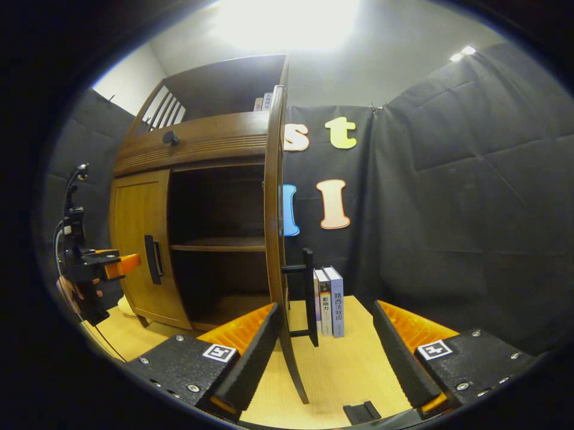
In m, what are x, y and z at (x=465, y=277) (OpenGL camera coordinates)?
(0.615, -0.257, -0.420)

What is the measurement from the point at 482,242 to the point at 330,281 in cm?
55.0

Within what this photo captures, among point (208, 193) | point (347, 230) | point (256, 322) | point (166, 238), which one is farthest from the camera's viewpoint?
point (347, 230)

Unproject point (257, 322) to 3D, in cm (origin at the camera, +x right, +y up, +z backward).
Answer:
(-2.6, -8.8, -12.0)

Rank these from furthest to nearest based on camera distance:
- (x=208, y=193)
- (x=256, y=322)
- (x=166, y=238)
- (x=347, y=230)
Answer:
(x=347, y=230)
(x=208, y=193)
(x=166, y=238)
(x=256, y=322)

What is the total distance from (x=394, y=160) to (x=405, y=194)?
9.52 inches

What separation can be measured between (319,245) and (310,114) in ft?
3.428

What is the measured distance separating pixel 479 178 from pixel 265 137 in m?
0.710

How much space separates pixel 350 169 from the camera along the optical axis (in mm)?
1144

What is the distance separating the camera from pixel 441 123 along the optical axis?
533mm

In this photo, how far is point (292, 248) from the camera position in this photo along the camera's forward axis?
1161mm

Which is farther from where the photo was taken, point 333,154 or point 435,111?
point 333,154

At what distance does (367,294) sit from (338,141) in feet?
3.773

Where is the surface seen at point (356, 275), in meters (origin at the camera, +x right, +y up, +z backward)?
(0.431, -0.438, -1.104)

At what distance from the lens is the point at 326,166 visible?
1171 mm

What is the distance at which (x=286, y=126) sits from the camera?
119.8 centimetres

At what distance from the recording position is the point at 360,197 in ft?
3.692

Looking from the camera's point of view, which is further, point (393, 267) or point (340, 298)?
point (393, 267)

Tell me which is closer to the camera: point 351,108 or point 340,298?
point 340,298

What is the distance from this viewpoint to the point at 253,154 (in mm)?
423

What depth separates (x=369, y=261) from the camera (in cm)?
104.4

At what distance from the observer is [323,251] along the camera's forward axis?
1.139 meters

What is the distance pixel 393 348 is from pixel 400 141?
1.081m
